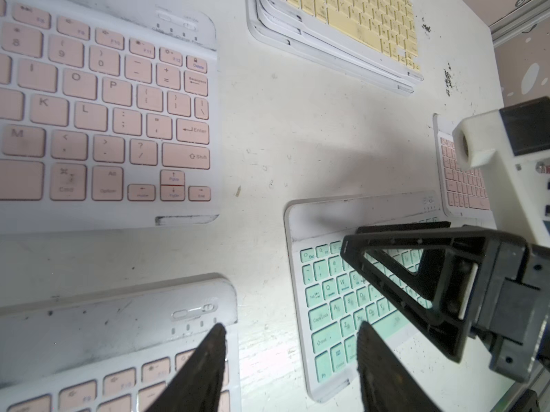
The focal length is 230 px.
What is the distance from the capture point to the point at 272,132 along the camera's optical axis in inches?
7.70

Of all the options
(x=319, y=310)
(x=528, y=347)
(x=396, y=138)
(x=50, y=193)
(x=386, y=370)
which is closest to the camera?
(x=386, y=370)

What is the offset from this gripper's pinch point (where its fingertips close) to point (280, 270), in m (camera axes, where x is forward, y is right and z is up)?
(0.088, -0.002, 0.001)

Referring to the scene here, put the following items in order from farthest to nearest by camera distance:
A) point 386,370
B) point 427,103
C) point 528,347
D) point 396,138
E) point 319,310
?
point 427,103 > point 396,138 > point 319,310 > point 528,347 > point 386,370

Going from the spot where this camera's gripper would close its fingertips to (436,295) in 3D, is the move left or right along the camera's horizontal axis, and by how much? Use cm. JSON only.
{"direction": "right", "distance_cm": 8.7}

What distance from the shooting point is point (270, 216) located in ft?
0.607

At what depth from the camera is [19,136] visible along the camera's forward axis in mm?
120

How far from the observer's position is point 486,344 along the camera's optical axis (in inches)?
4.29

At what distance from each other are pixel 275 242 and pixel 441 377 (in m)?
0.273

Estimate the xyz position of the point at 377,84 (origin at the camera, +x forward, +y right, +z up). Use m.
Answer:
(0.275, 0.127, 0.141)

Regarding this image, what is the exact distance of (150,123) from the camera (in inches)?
5.76

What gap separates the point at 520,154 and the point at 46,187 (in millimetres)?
258

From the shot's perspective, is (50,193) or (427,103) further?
(427,103)

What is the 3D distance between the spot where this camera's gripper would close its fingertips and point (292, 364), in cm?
10.5

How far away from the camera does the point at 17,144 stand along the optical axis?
0.119m

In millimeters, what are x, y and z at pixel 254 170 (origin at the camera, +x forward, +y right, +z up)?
(183, -16, 26)

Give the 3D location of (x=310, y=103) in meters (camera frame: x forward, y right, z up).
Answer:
(0.220, 0.035, 0.093)

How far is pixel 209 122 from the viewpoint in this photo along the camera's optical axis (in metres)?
0.167

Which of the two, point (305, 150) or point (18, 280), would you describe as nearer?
point (18, 280)

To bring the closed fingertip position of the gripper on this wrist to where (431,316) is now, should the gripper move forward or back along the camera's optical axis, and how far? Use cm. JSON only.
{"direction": "forward", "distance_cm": 3.2}

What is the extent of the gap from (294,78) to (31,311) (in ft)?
0.748

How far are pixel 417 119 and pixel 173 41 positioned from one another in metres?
0.313

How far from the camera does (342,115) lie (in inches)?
9.44

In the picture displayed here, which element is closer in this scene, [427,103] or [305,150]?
[305,150]

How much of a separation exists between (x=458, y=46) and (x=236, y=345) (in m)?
0.612

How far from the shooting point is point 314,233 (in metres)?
0.202

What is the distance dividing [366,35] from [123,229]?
0.281 meters
